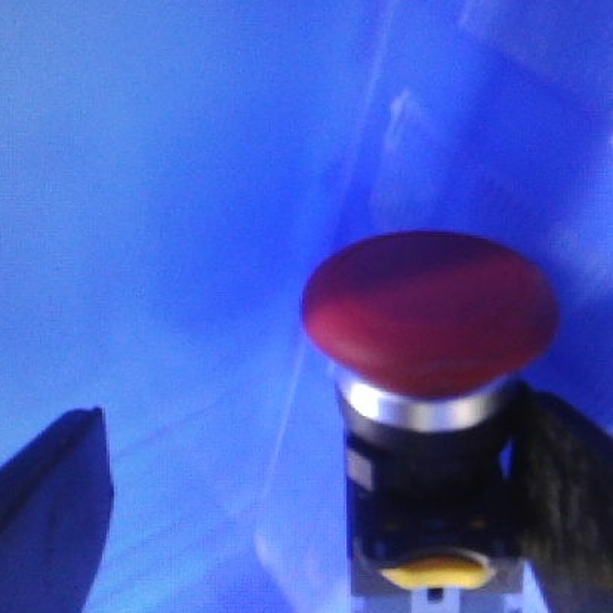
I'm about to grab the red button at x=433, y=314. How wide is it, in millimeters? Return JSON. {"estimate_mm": 37}
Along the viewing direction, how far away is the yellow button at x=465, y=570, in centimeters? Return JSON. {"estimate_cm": 10.5}
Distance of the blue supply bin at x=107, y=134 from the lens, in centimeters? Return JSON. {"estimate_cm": 10.7}
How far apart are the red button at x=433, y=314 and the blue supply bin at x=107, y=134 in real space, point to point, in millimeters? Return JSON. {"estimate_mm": 54}
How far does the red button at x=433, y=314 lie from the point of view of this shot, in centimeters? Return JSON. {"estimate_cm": 10.4}
